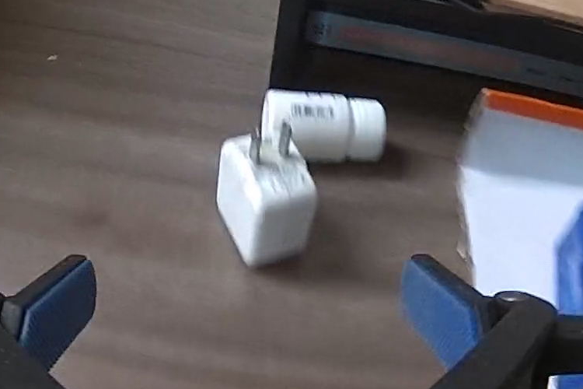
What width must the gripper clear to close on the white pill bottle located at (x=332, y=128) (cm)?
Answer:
3.2 cm
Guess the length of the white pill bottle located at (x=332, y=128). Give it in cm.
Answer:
5.9 cm
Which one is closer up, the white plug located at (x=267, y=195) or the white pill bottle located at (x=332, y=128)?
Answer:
the white plug
